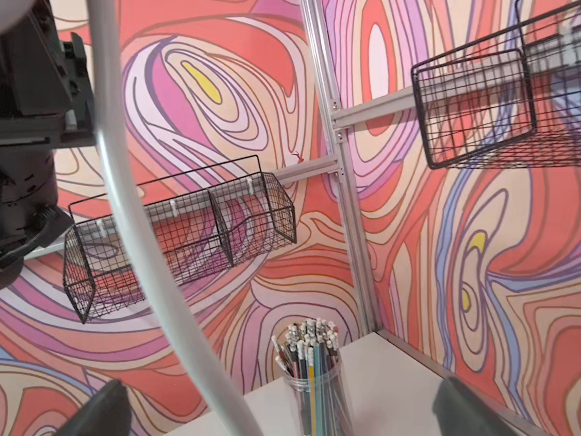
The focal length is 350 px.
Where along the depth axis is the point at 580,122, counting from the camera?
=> That's 378 mm.
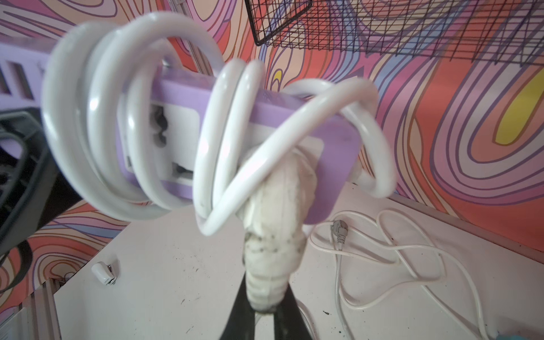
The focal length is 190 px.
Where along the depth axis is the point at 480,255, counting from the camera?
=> That's 370 mm.
